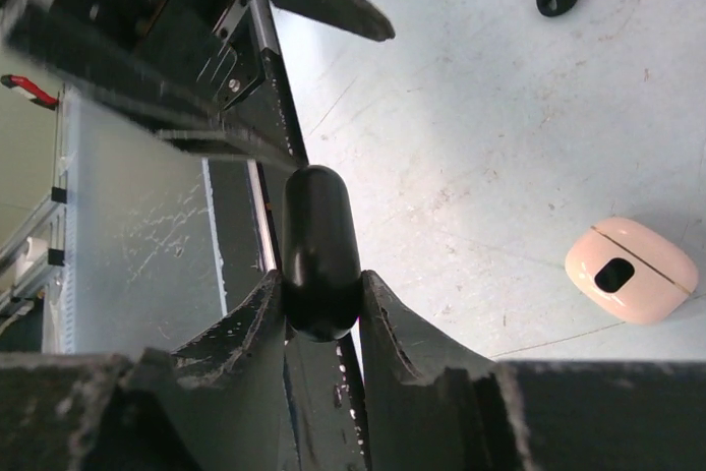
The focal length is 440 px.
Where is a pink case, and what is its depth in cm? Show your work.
Location: (619, 246)
Edge pixels: (605, 309), (655, 234)
Size in pixels = sqrt((655 - 605)^2 + (309 - 234)^2) = 90 px
Physical size: about 4.4 cm
Distance from the camera = focal length * physical size / size in pixels = 440 * 4.4 / 90 = 21.5 cm
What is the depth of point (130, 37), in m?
0.197
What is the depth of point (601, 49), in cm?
26.7
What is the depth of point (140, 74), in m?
0.173
